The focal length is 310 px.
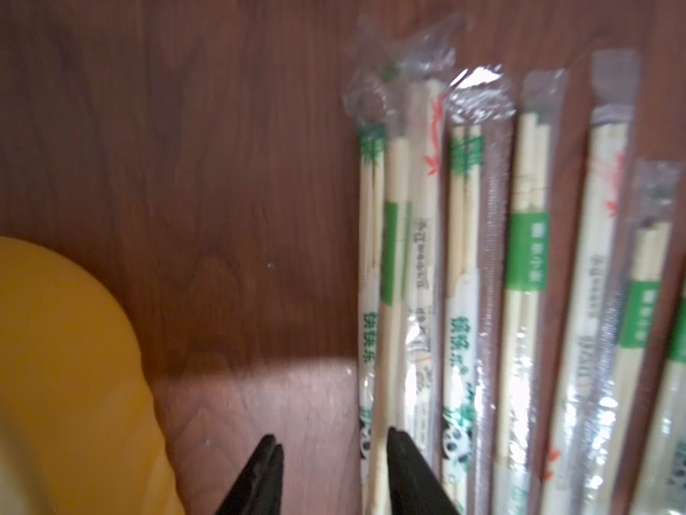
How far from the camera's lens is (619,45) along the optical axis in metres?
0.111

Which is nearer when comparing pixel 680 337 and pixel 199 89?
pixel 199 89

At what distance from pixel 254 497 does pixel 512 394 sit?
0.113 metres

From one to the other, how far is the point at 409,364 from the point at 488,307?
0.038m

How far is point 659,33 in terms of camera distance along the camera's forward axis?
111 millimetres

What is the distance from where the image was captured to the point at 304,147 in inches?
4.14

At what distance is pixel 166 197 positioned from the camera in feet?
0.338

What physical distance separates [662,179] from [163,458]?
212mm

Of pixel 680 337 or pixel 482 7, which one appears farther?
pixel 680 337

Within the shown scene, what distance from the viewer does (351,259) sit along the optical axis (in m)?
0.114

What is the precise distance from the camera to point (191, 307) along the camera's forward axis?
0.111 metres

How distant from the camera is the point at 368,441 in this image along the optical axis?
13.0 centimetres

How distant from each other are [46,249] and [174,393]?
0.062 metres

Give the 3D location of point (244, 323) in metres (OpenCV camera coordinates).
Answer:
(-0.036, 0.022, 0.114)

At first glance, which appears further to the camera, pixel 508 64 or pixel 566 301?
pixel 566 301

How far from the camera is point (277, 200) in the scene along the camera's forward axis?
0.107m

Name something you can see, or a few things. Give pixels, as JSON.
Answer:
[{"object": "box", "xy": [17, 339]}]

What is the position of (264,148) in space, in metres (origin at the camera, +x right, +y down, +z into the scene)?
(-0.026, -0.033, 0.104)
